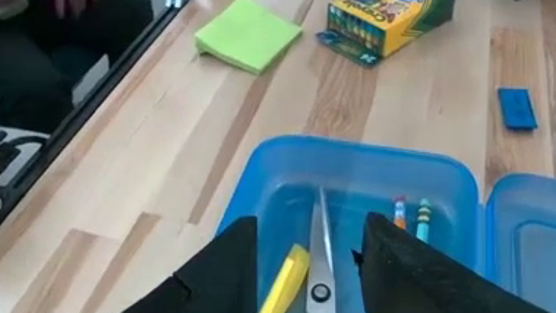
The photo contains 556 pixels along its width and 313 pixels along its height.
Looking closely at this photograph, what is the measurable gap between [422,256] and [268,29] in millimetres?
403

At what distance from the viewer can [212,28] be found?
0.454 m

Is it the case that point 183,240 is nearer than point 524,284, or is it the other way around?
point 524,284

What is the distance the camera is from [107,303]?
0.930 feet

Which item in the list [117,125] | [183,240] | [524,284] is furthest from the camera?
[117,125]

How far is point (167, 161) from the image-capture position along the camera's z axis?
0.363 m

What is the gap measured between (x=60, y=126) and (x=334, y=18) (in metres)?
0.266

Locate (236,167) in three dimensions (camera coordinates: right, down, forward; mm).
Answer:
(-31, 8, 354)

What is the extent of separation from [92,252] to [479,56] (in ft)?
1.159

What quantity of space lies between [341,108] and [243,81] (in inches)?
3.74

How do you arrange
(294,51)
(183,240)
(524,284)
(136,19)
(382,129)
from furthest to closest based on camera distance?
(136,19) → (294,51) → (382,129) → (183,240) → (524,284)

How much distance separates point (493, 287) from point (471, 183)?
223 millimetres

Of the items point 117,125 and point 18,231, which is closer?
point 18,231

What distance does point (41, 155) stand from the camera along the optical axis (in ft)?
1.235

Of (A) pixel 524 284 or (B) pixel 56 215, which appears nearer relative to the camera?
(A) pixel 524 284

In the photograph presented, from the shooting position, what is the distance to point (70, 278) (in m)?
0.298

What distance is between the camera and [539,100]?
37.6 centimetres

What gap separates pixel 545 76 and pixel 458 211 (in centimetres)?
18.1

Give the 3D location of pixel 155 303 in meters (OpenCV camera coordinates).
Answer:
(-0.017, 0.020, 0.065)

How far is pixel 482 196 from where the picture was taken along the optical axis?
31.6 centimetres

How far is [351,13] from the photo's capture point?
428 millimetres

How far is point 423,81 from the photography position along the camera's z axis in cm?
40.4

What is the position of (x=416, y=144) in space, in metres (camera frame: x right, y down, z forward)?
(0.102, -0.009, 0.355)
